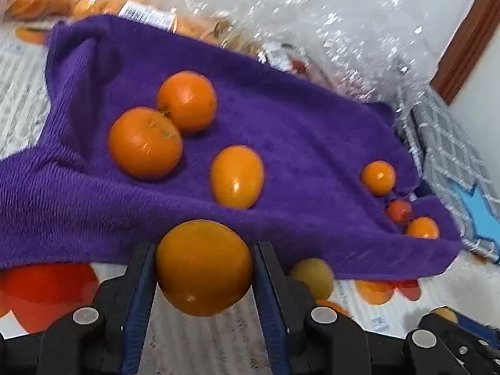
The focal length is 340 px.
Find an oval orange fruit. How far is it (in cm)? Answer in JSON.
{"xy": [237, 177], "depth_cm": 19.2}
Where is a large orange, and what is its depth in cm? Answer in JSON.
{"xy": [204, 266], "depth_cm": 10.5}
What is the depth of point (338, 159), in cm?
29.8
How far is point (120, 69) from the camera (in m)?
0.27
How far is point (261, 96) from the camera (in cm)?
33.6
